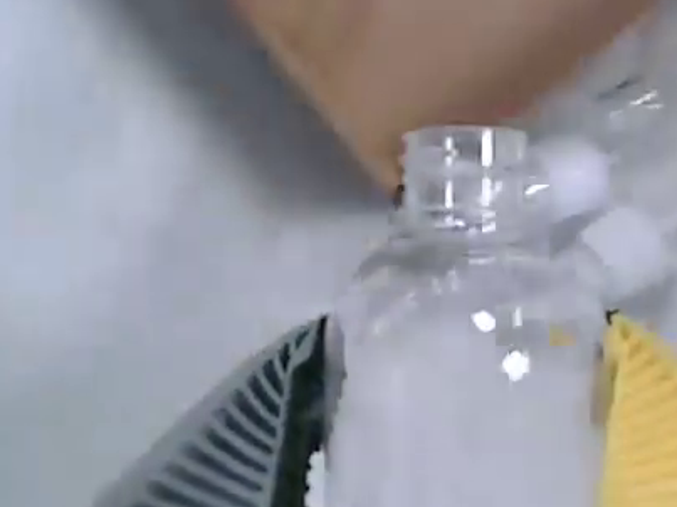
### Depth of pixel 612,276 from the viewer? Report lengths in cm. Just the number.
20.7

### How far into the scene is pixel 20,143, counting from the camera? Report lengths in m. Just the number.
0.236

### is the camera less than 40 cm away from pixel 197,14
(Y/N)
Y

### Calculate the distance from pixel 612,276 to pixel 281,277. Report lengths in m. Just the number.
0.094

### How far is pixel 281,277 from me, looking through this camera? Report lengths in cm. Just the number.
22.3

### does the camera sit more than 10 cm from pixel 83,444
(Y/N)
Y

